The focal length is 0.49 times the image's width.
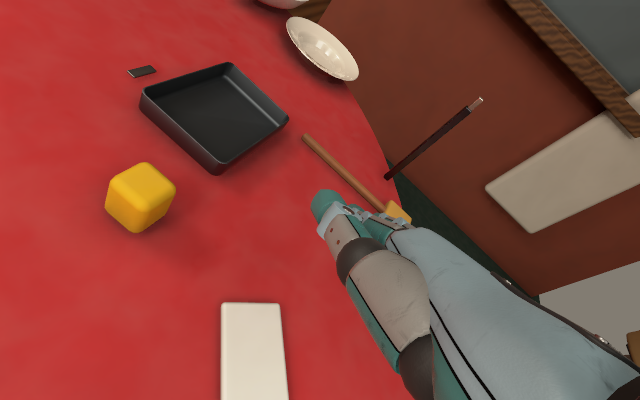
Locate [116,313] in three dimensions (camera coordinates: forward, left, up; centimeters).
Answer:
(24.8, 15.7, -8.8)

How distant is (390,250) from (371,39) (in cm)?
205.4

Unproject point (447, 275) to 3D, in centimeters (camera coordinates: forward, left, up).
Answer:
(9.9, -3.9, -2.3)

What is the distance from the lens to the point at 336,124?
0.590 meters

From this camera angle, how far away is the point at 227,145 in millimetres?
406

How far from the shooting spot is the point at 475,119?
1915 mm

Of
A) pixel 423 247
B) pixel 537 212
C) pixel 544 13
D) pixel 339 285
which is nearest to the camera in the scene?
pixel 423 247

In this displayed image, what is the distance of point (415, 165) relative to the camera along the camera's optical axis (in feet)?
7.285

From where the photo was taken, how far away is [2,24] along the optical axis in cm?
32.3

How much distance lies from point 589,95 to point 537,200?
23.86 inches

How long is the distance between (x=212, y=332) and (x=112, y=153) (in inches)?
7.81

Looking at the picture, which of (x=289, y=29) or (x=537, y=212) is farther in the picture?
(x=537, y=212)

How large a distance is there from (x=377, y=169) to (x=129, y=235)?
41.6cm

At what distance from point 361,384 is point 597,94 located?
72.71 inches

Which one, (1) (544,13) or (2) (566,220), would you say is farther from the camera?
(2) (566,220)

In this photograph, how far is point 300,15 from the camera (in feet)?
3.689

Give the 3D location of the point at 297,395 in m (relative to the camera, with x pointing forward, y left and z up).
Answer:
(0.292, 0.020, -0.177)

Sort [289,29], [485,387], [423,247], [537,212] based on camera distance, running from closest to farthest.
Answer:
[485,387], [423,247], [289,29], [537,212]

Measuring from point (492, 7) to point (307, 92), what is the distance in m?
1.556

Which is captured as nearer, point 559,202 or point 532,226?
point 559,202

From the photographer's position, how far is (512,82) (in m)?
1.745

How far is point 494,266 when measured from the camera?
2.324 meters

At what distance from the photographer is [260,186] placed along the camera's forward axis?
0.403m
